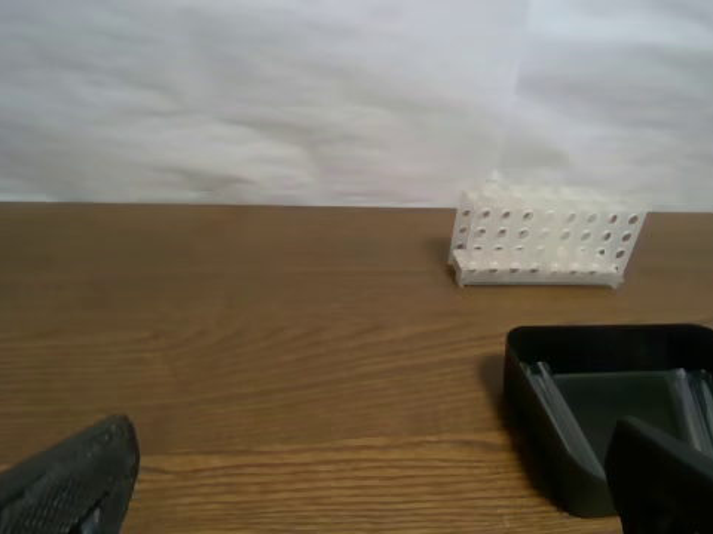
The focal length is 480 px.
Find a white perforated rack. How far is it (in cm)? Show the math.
Position in the image: (548, 235)
Edge pixels: (453, 235), (636, 237)
Apparent span = sqrt((636 - 453)^2 + (237 - 235)^2) = 183 px
Physical span: about 19.5 cm
Distance from the camera = focal length * physical span / apparent span = 480 * 19.5 / 183 = 51.1 cm
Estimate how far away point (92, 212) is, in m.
0.567
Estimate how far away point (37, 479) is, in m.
0.071
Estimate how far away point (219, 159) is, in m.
0.592
